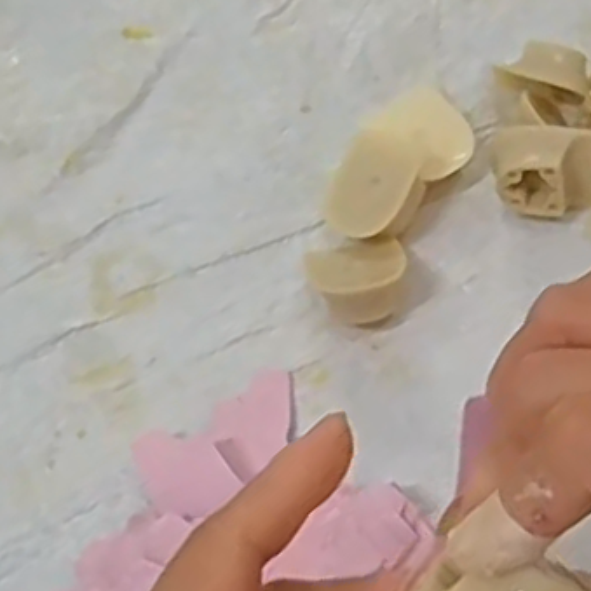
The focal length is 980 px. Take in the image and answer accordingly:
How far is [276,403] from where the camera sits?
412 millimetres

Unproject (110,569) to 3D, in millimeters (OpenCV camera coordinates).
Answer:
(-66, 99, 374)

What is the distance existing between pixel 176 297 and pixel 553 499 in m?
0.26

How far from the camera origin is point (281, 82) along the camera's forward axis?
0.47 m

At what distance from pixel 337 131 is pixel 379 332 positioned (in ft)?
0.33

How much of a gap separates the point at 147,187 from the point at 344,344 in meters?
0.12

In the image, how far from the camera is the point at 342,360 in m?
0.42

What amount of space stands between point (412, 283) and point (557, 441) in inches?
9.19

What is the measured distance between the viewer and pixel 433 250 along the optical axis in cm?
43.6

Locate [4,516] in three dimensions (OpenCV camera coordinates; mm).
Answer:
(-112, 85, 403)

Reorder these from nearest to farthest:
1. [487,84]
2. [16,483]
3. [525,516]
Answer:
[525,516] < [16,483] < [487,84]

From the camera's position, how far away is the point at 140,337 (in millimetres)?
429

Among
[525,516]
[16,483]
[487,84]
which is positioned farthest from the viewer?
[487,84]

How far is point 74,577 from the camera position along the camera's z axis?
384 millimetres

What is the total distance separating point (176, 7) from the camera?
49.9cm

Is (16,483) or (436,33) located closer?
(16,483)

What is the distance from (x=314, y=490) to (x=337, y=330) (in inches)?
7.76

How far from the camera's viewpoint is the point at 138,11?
500mm

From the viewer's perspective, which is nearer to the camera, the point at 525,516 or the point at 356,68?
the point at 525,516

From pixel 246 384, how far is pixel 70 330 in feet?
0.26

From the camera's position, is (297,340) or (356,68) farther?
(356,68)

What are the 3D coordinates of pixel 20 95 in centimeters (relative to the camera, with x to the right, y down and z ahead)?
(-13.2, -9.7, 47.7)

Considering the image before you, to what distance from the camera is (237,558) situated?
0.22 metres
